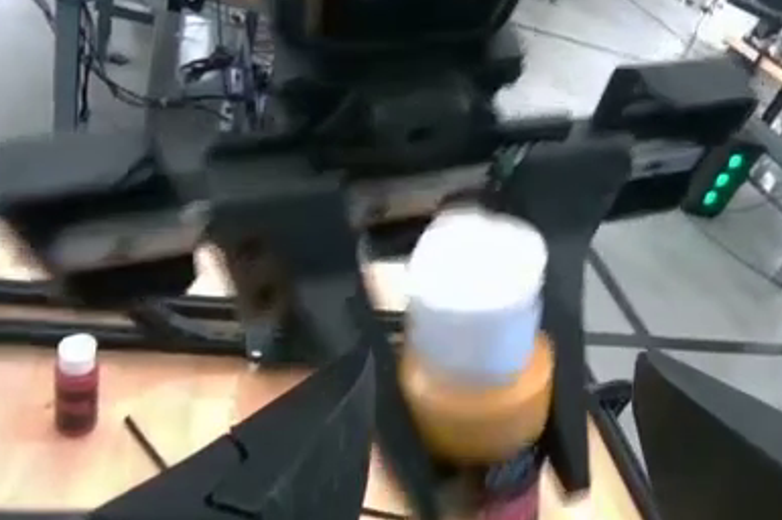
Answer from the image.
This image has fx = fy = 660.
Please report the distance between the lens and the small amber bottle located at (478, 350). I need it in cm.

roughly 12.1 cm

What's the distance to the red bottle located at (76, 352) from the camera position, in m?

roughly 0.534 m

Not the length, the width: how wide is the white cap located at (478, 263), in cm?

roughly 2.4 cm

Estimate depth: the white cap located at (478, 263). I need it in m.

roughly 0.126 m

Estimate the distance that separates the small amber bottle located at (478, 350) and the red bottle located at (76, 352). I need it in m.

roughly 0.519 m

